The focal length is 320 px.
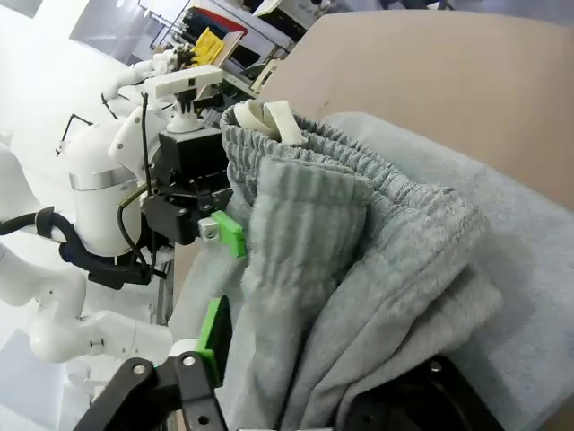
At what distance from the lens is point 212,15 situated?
10.500 feet

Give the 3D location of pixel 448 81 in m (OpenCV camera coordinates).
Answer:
(0.138, -0.121, 0.236)

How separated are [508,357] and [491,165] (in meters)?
0.118

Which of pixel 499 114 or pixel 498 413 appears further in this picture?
pixel 499 114

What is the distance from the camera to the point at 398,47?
1.047 ft

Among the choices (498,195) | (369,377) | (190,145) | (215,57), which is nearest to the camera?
(369,377)

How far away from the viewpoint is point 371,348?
0.088 meters

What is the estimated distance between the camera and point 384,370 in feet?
0.288

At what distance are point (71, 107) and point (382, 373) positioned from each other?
3.754 meters

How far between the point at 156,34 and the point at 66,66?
144.2cm

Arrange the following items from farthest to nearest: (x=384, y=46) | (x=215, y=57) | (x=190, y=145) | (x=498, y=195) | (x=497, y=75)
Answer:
(x=215, y=57)
(x=384, y=46)
(x=190, y=145)
(x=497, y=75)
(x=498, y=195)

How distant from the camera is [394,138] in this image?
265 mm

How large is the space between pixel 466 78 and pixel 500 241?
0.145m

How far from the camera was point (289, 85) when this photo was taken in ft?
1.803

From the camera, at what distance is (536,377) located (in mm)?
108

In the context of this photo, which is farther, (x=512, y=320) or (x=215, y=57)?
(x=215, y=57)

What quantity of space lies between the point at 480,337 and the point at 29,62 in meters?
4.093

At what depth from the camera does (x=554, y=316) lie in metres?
0.114

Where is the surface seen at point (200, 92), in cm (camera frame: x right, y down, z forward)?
(-8.4, -12.6, 29.1)

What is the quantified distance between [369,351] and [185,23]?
4208 millimetres

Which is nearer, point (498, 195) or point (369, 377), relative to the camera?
point (369, 377)

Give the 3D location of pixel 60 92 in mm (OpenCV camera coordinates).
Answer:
(-2428, -1409, 2687)

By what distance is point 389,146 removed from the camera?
0.870 ft
